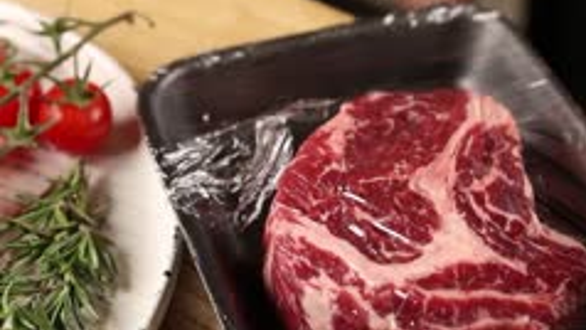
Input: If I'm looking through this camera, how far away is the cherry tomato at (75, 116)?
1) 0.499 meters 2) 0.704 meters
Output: 2)
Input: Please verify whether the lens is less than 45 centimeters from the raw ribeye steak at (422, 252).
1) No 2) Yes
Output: 1)
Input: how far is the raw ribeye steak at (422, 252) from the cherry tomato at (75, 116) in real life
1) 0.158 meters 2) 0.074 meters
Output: 1)
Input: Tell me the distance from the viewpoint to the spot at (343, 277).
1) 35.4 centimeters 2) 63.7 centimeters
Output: 2)
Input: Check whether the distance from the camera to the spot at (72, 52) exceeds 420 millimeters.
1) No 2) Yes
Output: 2)
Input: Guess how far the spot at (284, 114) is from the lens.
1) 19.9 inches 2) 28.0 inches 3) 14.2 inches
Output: 2)
